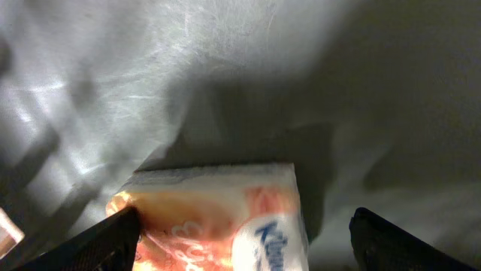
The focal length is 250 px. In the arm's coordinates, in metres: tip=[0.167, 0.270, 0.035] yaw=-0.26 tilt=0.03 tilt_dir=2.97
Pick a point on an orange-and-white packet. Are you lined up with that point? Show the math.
Orange-and-white packet: at (219, 211)
Going straight down, the gripper lands at: (240, 222)
Gap right in the picture ≈ -0.006 m
Gap up in the picture ≈ 0.011 m
Picture right, in the arm's axes = (cos(yaw), sin(yaw)) = (cos(-0.26), sin(-0.26)) = (0.966, -0.257)
Picture up, in the arm's axes = (-sin(yaw), cos(yaw)) = (0.257, 0.966)
Move = gap right × picture right + gap up × picture up = -0.006 × (0.966, -0.257) + 0.011 × (0.257, 0.966) = (-0.003, 0.012) m
New position = tip + move = (0.167, 0.270) + (-0.003, 0.012) = (0.164, 0.282) m
Length of the move = √((-0.003)² + 0.012²) = 0.012 m
Lined up (within 0.02 m)? 0.012 < 0.02, so yes
